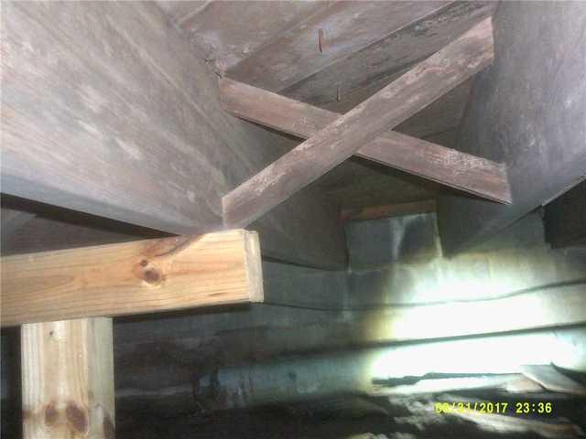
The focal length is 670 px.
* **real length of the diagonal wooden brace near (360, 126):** 40.4cm.
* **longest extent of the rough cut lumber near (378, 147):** 42.6cm.
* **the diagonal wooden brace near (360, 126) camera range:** 83.6cm.
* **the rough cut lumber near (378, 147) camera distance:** 95.7cm.
